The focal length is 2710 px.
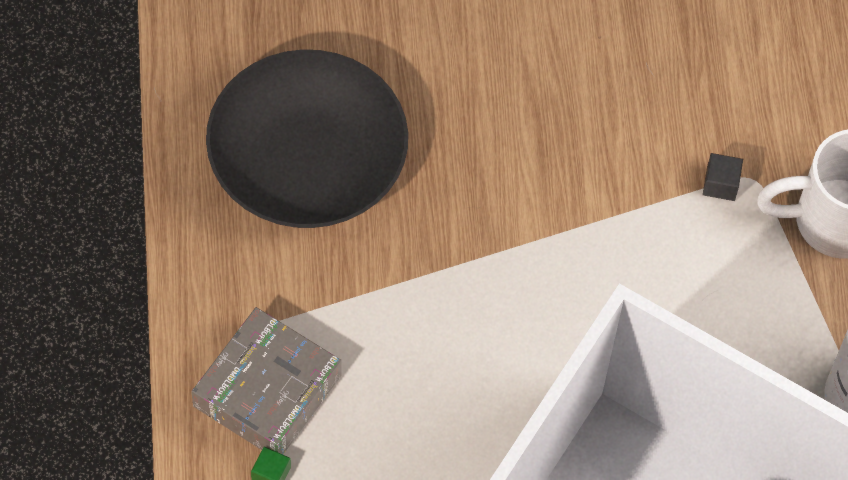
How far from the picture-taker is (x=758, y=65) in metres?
2.142

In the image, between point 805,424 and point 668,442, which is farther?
point 668,442

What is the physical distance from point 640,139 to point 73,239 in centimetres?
105.5

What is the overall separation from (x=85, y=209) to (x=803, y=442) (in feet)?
4.318

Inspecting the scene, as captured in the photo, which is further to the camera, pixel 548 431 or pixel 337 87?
pixel 337 87

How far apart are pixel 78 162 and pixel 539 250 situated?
1094 millimetres

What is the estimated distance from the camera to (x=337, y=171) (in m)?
2.085

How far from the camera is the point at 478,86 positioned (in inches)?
83.72

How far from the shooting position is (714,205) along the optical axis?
2086 mm

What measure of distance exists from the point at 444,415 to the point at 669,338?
0.212 meters

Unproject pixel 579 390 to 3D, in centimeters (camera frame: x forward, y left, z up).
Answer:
(189.6, -10.9, -10.5)

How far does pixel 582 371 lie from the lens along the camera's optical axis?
186.2 centimetres

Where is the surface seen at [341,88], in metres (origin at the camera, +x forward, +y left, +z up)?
(2.105, 0.064, 0.117)

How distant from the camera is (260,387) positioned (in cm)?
197.5

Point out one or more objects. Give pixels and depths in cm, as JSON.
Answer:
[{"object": "mug", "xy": [818, 198], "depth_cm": 201.5}, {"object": "bowl", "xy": [307, 138], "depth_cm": 209.7}]

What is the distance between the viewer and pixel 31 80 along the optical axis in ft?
10.138

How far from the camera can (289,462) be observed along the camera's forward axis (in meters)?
1.966
